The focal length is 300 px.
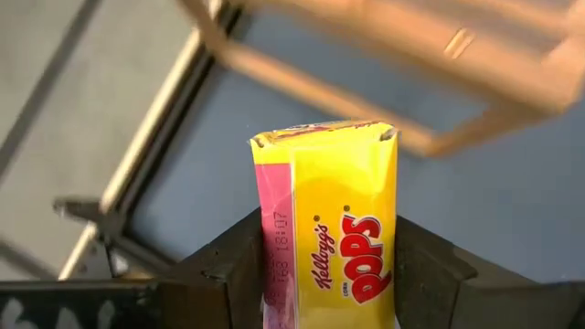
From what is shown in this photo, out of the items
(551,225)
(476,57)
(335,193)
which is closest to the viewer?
(335,193)

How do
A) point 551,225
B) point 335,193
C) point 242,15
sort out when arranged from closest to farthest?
point 335,193 → point 551,225 → point 242,15

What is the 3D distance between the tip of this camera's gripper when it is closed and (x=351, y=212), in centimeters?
3.3

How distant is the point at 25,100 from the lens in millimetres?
1310

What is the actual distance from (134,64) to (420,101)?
4.344 feet

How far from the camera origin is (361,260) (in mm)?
80

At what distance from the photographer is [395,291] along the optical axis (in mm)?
86

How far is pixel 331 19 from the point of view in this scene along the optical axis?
5.85 inches

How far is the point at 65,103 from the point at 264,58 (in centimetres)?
138.8

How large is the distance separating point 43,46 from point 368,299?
1.797 m

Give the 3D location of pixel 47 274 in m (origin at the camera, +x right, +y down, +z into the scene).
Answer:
(-1.029, 0.448, 1.219)

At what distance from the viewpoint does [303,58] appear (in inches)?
12.21

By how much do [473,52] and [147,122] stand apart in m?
0.302

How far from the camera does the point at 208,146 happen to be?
1.015 feet

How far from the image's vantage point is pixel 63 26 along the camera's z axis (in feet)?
4.340

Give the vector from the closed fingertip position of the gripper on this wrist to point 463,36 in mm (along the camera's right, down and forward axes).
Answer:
(68, -80, 26)

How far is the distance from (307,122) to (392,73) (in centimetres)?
10.0

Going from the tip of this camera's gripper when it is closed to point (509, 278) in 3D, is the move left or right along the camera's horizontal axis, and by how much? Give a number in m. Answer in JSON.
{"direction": "right", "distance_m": 0.032}

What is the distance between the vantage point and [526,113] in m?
0.145

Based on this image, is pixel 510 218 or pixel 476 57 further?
pixel 510 218

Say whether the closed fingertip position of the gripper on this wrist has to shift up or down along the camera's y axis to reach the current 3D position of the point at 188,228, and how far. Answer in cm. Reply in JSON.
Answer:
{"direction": "down", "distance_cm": 4.3}

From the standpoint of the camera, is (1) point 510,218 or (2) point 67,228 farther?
(2) point 67,228

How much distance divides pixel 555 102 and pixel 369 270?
12.1 cm

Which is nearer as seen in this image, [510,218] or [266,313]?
[266,313]

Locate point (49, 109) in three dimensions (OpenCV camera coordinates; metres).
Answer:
(-1.084, -0.256, 1.293)

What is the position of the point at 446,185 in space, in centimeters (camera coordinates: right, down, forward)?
(14.4, 1.8, 28.0)

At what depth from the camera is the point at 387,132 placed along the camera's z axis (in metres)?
0.080
